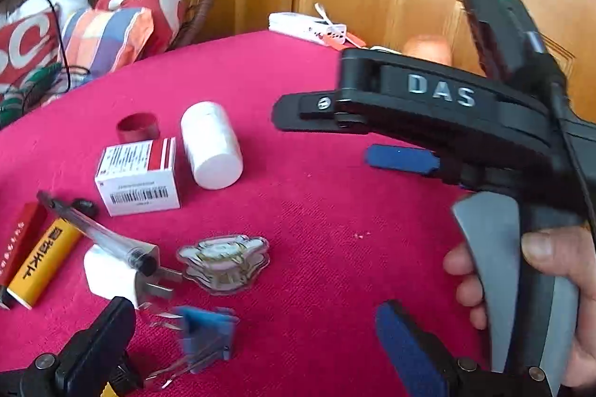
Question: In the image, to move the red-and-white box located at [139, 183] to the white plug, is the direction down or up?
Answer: down

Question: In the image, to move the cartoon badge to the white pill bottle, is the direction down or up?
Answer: up

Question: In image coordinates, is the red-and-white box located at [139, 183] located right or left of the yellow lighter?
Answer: right

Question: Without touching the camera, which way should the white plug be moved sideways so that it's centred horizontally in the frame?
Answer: right

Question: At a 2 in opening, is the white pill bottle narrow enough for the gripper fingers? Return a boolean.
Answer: True

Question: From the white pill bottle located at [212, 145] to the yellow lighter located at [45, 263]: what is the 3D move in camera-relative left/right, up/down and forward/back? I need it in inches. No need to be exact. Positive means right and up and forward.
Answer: (-4, -3, -2)

